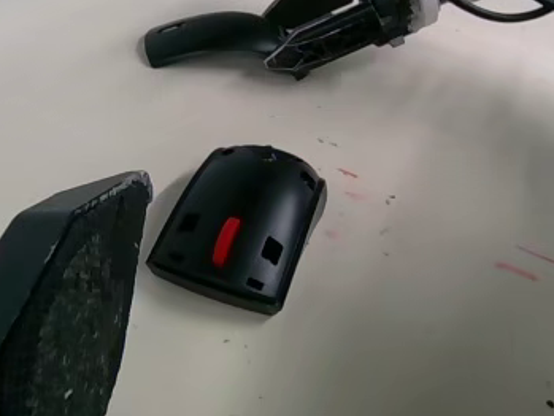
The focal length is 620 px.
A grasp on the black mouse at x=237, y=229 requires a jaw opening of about 55 mm.
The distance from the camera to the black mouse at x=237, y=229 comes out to 253 mm.
